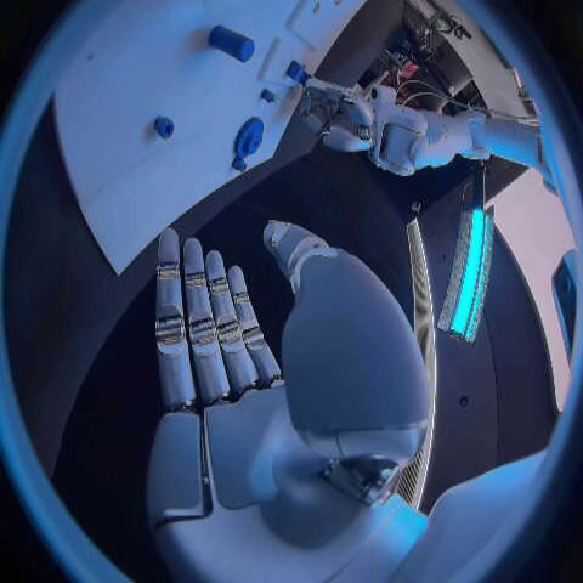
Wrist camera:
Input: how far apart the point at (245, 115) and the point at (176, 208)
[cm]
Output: 14.6 cm
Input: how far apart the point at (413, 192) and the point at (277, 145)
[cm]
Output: 259.1 cm
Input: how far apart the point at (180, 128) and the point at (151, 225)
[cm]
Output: 10.5 cm
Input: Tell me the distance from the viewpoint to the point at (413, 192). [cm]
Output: 184.2 cm
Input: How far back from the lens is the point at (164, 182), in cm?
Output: 13.9 cm
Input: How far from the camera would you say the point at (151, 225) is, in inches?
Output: 6.3 in
